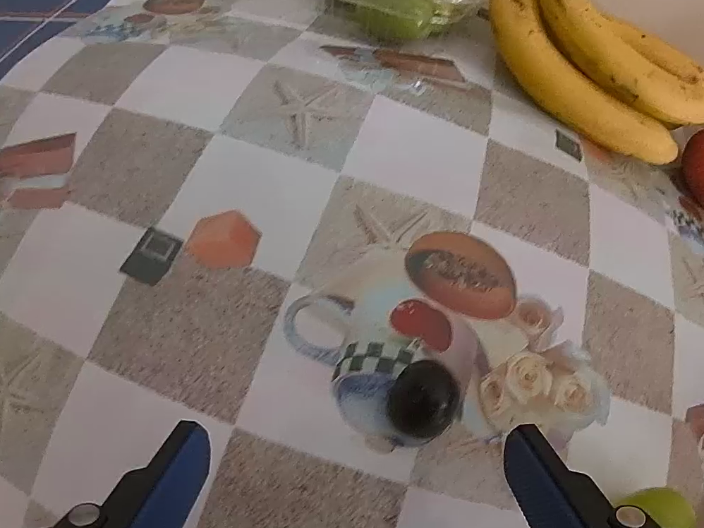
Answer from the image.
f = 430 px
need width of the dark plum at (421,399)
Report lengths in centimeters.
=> About 3 centimeters
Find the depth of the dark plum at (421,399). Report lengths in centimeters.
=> About 14 centimeters
